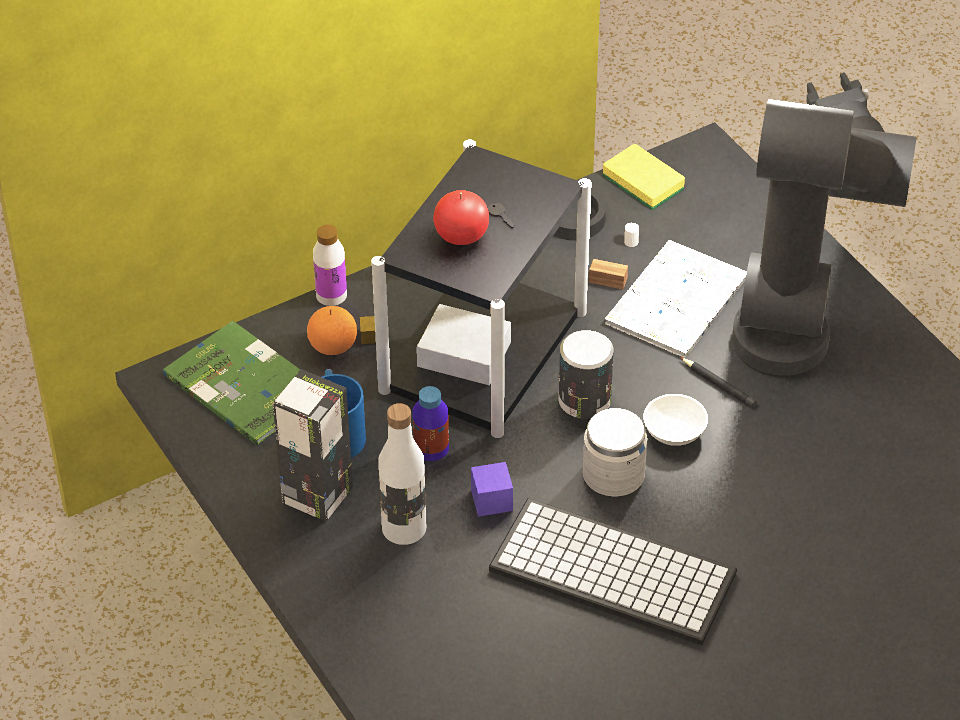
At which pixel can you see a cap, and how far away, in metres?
(631, 234), 3.580 metres

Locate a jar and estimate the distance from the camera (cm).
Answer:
(614, 452), 319.2 cm

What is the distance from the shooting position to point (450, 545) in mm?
3202

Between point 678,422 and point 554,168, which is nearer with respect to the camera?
point 678,422

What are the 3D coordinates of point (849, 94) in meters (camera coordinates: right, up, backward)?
(0.563, 0.405, -3.644)

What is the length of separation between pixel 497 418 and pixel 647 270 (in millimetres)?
393

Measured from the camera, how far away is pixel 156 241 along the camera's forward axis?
3807 mm

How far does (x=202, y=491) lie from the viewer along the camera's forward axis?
327.0 centimetres

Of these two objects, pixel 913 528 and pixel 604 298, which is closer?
pixel 913 528

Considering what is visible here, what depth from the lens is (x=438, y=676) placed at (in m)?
3.054

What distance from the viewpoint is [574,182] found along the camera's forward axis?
331.8 cm

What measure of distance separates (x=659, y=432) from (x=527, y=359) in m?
0.224

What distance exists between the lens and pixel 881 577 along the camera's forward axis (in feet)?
10.372

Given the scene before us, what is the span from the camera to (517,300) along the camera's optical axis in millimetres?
3497

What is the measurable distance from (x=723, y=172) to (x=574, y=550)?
0.806 metres

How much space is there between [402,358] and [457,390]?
0.331 ft

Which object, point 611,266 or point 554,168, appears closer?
point 611,266

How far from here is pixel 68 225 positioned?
368.4cm

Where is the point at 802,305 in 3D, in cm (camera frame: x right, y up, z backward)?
(45.0, 7.6, -333.6)
